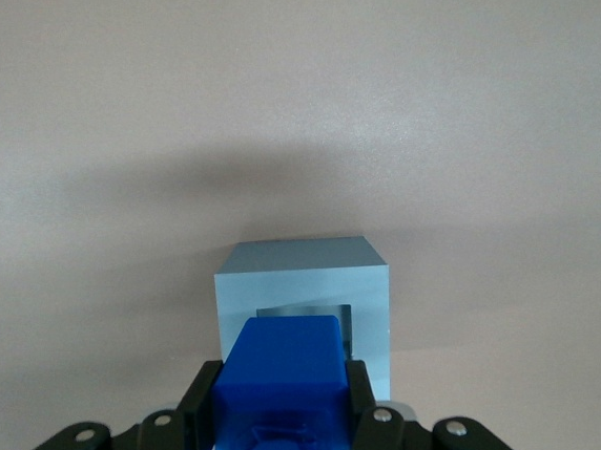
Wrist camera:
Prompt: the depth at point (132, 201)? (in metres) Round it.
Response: approx. 0.29 m

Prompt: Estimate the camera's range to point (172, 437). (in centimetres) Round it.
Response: approx. 10 cm

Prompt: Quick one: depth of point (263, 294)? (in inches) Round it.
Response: approx. 9 in

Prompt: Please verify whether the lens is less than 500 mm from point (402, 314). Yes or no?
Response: yes

